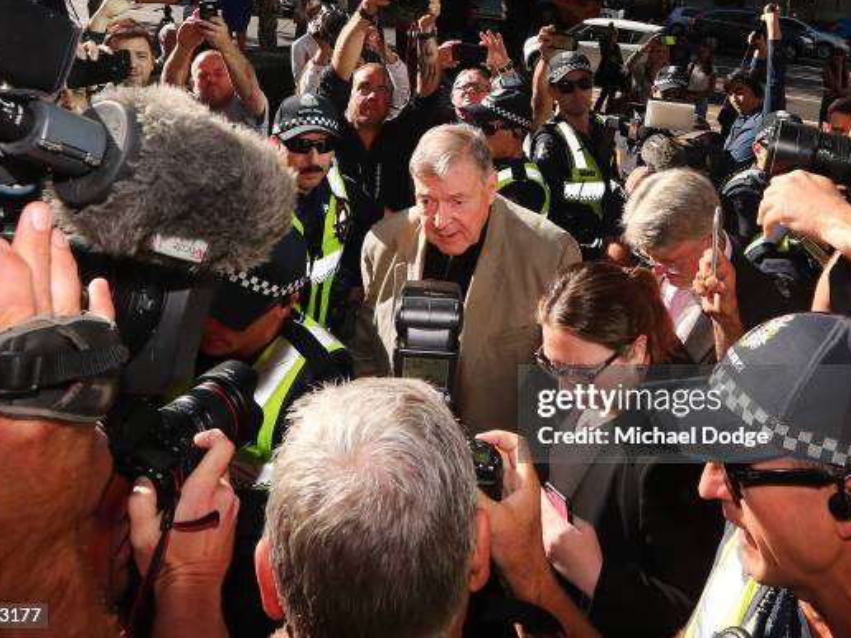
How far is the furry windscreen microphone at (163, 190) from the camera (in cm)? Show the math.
Edges: (52, 198), (294, 198)
Real span across the view ≈ 34.9 cm
Apparent span = 294 − 52 = 242 px
Focal length ≈ 950 px
Depth = focal length × real span / apparent span = 950 × 34.9 / 242 = 137.0 cm
